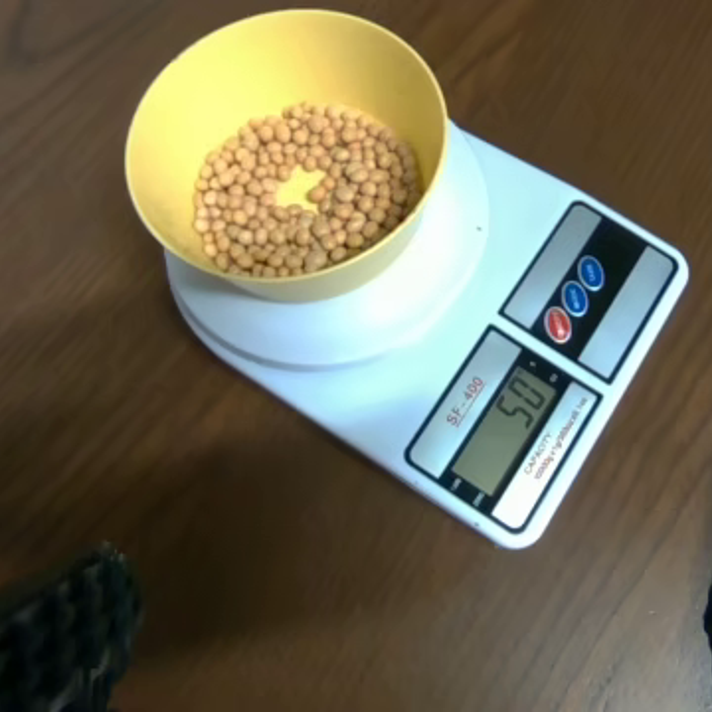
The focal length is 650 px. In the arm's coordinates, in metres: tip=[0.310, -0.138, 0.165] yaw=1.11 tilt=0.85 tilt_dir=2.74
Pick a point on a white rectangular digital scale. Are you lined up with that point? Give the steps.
White rectangular digital scale: at (459, 366)
Where the gripper would land if it went straight down: (451, 605)
Error right in the picture ~ 0.004 m
Error up in the picture ~ 0.090 m
Picture right, in the arm's axes = (cos(yaw), sin(yaw)) = (cos(1.11), sin(1.11)) = (0.445, 0.896)
Picture up, in the arm's axes = (-sin(yaw), cos(yaw)) = (-0.896, 0.445)
Move = error right * picture right + error up * picture up = 0.004 * (0.445, 0.896) + 0.090 * (-0.896, 0.445) = (-0.079, 0.044) m
Target = tip + move = (0.310, -0.138) + (-0.079, 0.044) = (0.231, -0.094) m
Length of the move = sqrt((-0.079)**2 + 0.044**2) = 0.090 m
Lined up (within 0.02 m)? 0.090 >= 0.02, so no
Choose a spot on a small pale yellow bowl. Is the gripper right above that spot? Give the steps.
Small pale yellow bowl: at (289, 58)
Where the gripper would land if it went straight down: (451, 605)
Error right in the picture ~ -0.064 m
Error up in the picture ~ 0.209 m
Picture right, in the arm's axes = (cos(yaw), sin(yaw)) = (cos(1.11), sin(1.11)) = (0.445, 0.896)
Picture up, in the arm's axes = (-sin(yaw), cos(yaw)) = (-0.896, 0.445)
Move = error right * picture right + error up * picture up = -0.064 * (0.445, 0.896) + 0.209 * (-0.896, 0.445) = (-0.216, 0.036) m
Target = tip + move = (0.310, -0.138) + (-0.216, 0.036) = (0.094, -0.102) m
Length of the move = sqrt((-0.216)**2 + 0.036**2) = 0.219 m
Lined up (within 0.02 m)? 0.219 >= 0.02, so no
